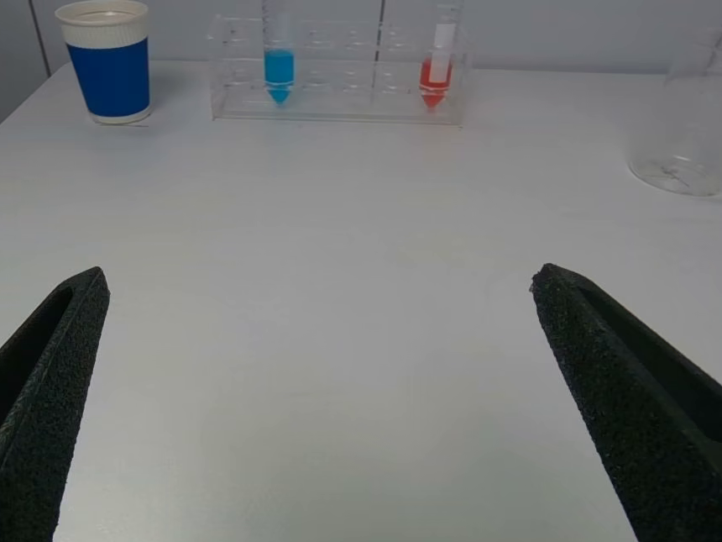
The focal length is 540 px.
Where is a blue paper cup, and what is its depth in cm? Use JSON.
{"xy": [109, 60], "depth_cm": 46.3}
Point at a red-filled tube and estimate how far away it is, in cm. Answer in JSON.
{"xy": [434, 81], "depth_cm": 50.6}
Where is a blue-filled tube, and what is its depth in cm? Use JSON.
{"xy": [279, 71], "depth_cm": 50.0}
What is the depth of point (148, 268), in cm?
34.7
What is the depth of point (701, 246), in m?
0.37
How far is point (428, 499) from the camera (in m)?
0.23
